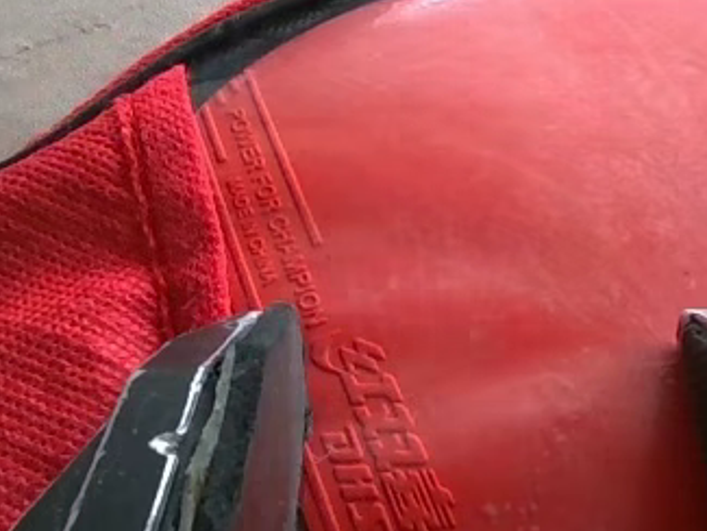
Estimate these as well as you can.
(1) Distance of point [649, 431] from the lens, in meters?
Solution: Around 0.100 meters.
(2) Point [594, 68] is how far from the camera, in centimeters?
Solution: 12.7 centimeters, roughly.
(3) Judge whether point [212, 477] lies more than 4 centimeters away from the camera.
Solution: yes
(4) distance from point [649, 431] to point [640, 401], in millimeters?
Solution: Around 4 millimeters.
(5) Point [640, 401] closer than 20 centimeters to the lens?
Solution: yes
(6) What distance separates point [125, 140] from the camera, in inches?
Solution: Roughly 4.3 inches from the viewpoint.
